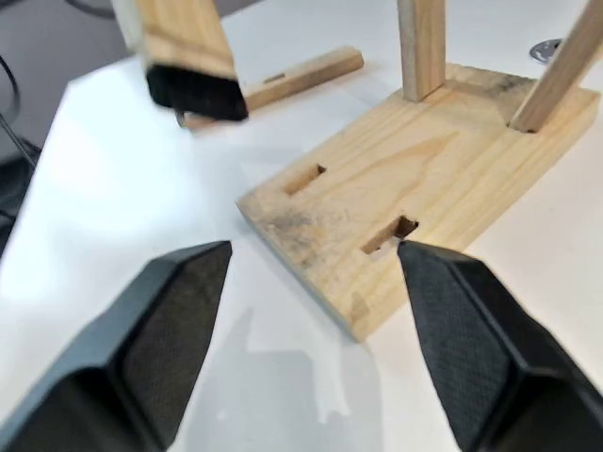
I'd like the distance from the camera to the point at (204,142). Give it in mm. 297mm
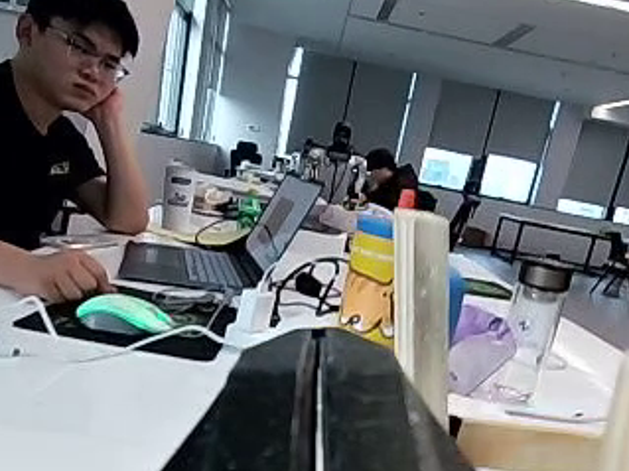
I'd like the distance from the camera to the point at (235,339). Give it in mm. 753mm
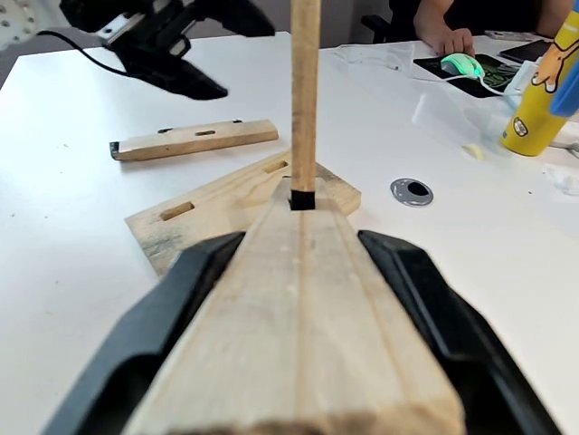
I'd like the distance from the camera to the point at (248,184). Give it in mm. 340mm
